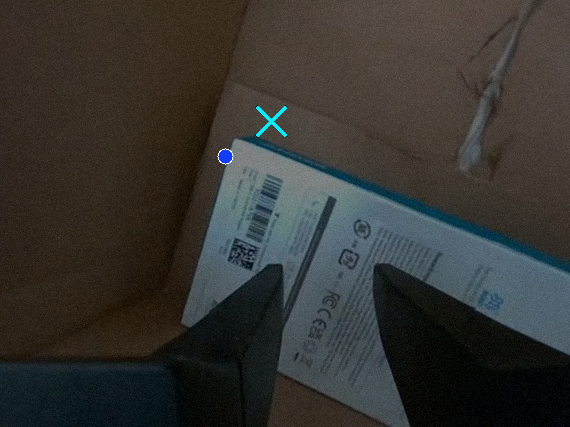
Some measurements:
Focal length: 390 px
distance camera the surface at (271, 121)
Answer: Roughly 154 mm
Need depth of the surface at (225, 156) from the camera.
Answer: Roughly 161 mm
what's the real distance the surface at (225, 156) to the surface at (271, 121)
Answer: Roughly 24 mm
